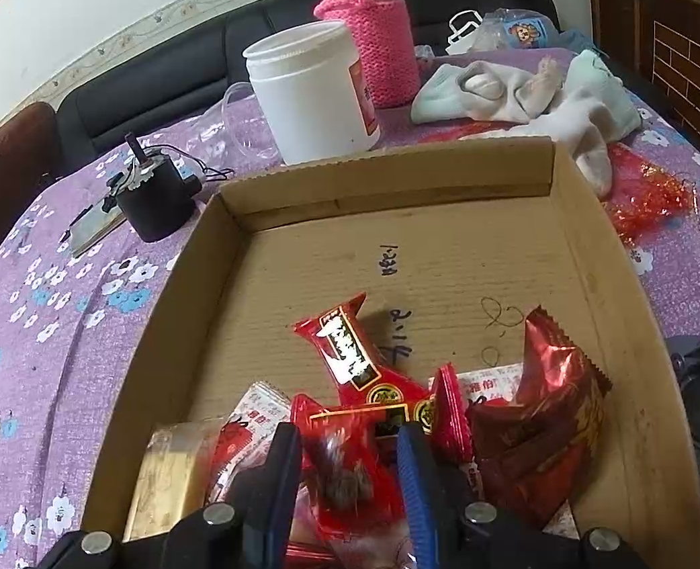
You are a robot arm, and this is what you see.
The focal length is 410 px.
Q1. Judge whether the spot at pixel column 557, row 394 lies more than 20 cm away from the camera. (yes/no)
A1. no

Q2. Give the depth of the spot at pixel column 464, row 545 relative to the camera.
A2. 6.5 cm

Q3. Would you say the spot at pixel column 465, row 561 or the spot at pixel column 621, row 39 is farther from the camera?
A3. the spot at pixel column 621, row 39

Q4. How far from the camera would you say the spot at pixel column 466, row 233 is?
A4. 21.2 cm

